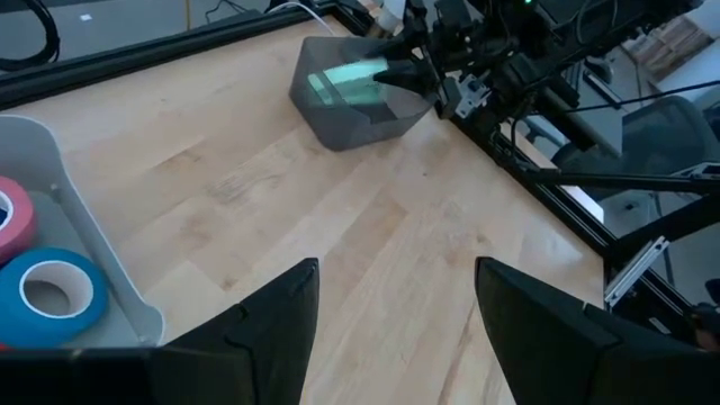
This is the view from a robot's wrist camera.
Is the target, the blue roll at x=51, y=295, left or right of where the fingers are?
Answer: Hmm, left.
